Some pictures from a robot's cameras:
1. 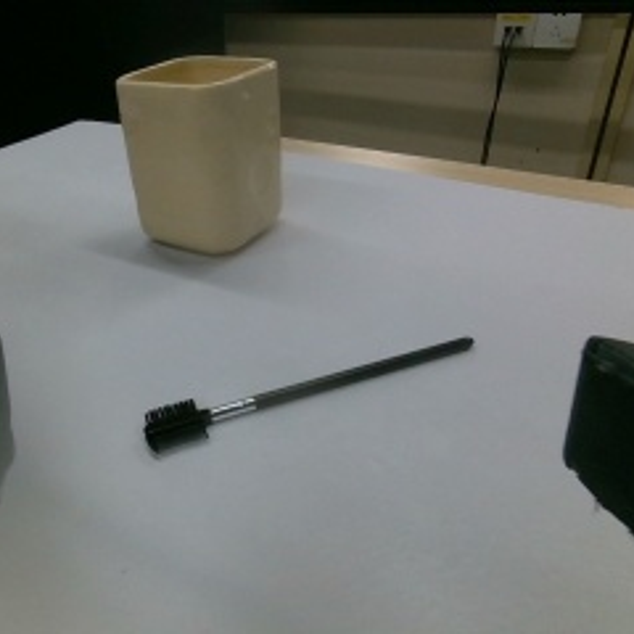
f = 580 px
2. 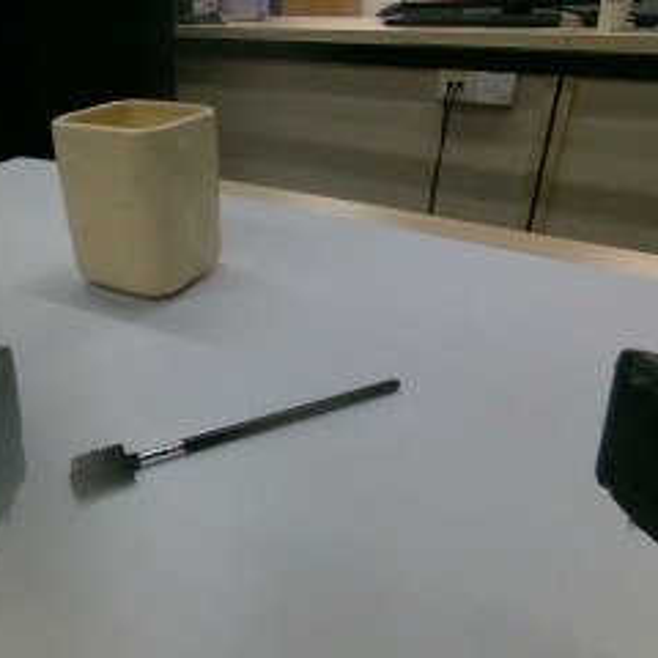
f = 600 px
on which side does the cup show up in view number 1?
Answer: Left.
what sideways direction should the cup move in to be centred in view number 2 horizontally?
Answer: Right.
